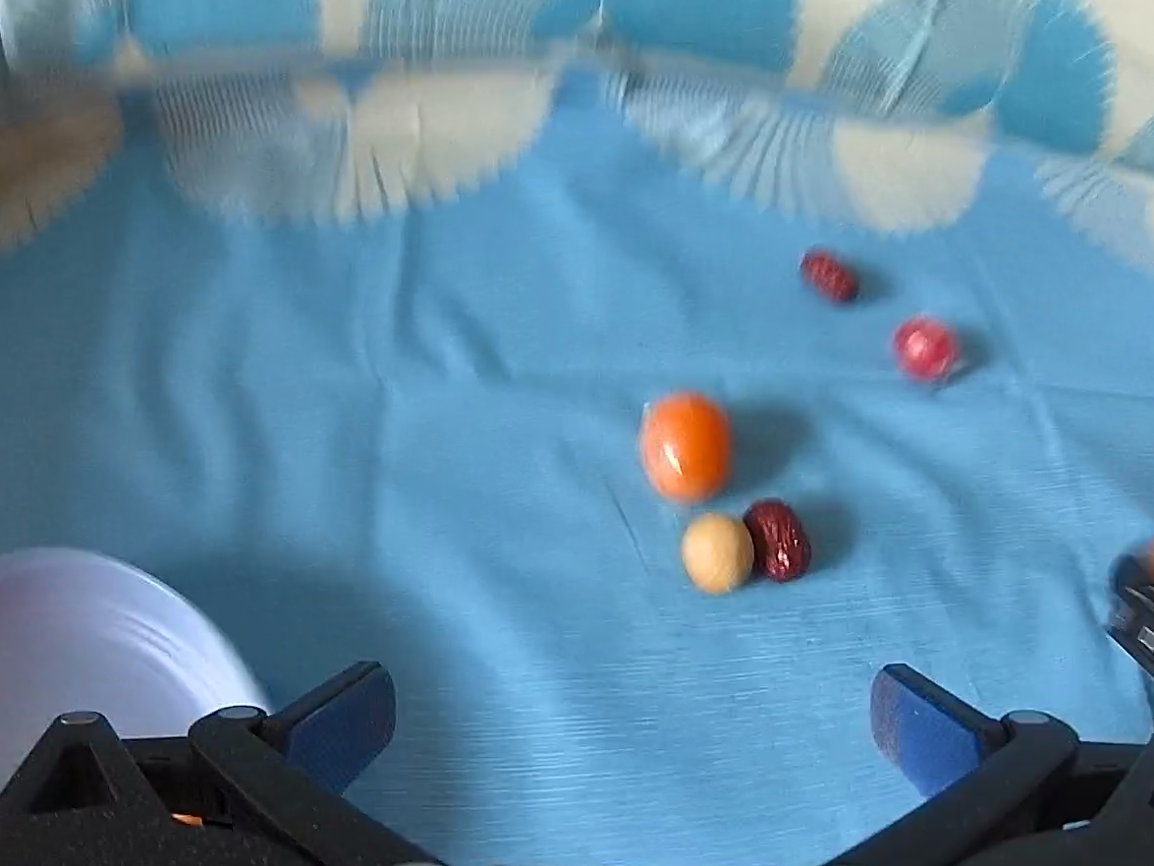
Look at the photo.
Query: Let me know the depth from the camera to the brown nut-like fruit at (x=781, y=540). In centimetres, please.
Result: 26.0 centimetres
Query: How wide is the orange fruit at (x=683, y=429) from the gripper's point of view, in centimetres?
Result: 3.4 centimetres
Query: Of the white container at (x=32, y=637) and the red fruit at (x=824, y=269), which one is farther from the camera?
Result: the red fruit
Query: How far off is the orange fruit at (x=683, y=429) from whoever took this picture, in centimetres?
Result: 26.6 centimetres
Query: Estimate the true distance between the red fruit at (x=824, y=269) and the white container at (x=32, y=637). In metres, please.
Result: 0.381 metres
